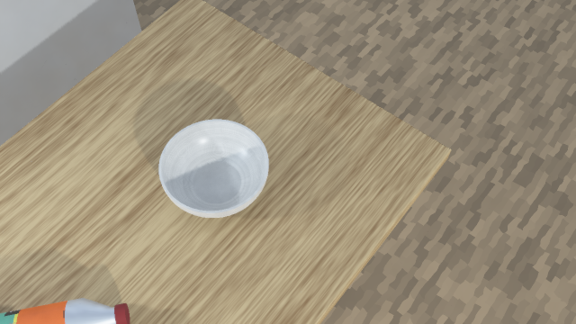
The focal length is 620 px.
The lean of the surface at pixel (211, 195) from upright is 90°.
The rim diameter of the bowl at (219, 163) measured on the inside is 0.149 m.
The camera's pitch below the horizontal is 58°.
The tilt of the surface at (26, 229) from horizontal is 0°.
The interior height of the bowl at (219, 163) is 0.052 m.
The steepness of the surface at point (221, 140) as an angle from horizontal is 47°.
